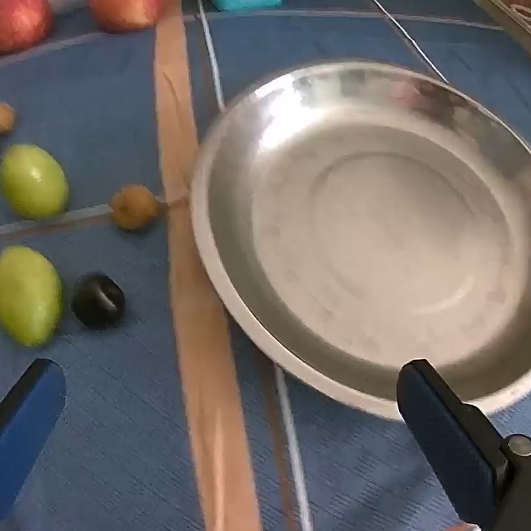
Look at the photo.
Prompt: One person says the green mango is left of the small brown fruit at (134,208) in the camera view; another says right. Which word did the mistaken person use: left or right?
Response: Right.

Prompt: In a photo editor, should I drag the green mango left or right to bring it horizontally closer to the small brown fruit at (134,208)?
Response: Right.

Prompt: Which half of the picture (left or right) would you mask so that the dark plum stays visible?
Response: Right.

